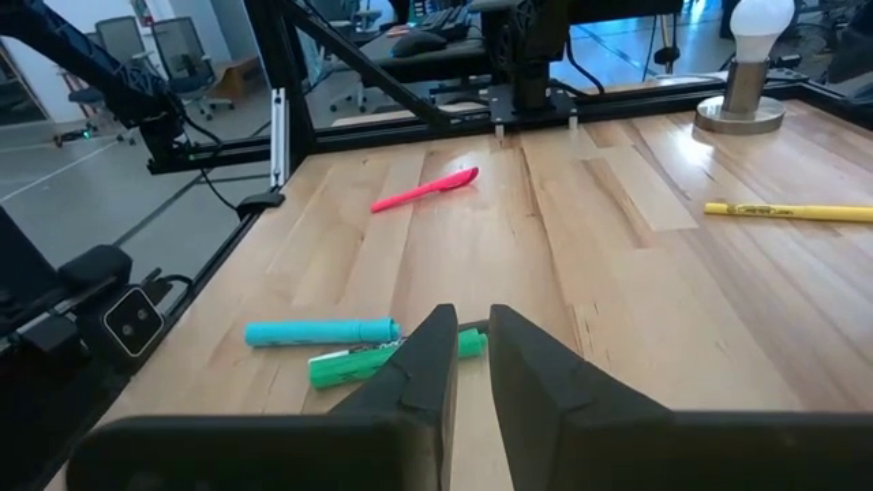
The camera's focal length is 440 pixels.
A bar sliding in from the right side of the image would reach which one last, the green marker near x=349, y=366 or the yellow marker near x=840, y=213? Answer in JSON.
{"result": "the green marker"}
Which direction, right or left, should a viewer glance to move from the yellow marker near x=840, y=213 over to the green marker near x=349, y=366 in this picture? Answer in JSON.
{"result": "left"}
